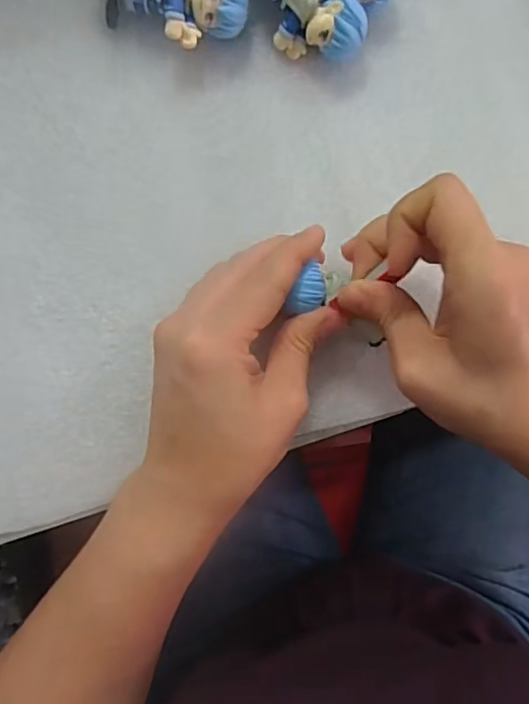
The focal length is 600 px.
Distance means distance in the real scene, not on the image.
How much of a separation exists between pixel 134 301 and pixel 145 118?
8.6cm

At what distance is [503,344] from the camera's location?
20.5cm

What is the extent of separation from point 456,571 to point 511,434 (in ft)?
0.953

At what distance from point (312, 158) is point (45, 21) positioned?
13.7 cm

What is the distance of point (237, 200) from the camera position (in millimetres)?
292

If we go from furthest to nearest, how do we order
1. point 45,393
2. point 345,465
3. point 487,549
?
point 345,465, point 487,549, point 45,393

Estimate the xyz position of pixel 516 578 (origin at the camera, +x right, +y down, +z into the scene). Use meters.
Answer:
(0.206, 0.186, 0.459)

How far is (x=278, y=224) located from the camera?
293mm

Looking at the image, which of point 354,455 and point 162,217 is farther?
point 354,455

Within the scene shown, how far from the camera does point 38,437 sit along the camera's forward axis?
28.0 cm

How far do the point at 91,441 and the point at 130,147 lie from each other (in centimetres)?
13.8

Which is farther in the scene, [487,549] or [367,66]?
[487,549]

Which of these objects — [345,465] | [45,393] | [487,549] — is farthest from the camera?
[345,465]

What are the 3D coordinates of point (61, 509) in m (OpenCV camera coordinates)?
(-0.091, 0.073, 0.279)

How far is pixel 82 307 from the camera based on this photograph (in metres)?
0.286

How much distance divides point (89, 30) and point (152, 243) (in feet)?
0.337

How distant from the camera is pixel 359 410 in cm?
28.8

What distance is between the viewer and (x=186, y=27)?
0.905ft

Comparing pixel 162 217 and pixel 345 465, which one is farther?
pixel 345 465

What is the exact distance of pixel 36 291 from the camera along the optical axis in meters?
0.284

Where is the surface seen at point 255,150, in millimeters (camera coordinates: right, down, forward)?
(-3, -97, 294)

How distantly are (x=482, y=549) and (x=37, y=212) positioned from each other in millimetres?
402

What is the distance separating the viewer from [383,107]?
0.986 feet
